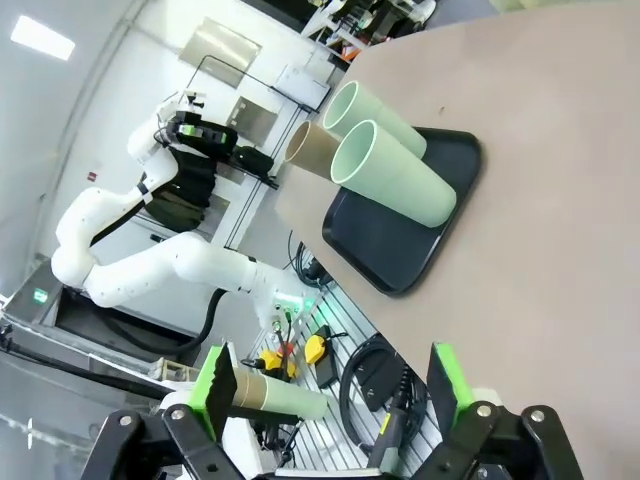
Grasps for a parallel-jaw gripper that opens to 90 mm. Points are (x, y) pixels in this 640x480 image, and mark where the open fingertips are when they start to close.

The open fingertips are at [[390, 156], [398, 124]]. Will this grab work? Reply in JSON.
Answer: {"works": false, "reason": "finger_hits_object"}

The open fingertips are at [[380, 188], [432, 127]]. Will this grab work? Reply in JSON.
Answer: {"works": false, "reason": "slips"}

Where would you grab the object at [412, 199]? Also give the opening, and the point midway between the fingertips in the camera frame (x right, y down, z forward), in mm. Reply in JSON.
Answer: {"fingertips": [[354, 196], [399, 137]], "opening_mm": 90, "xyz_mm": [62, -98, 422]}

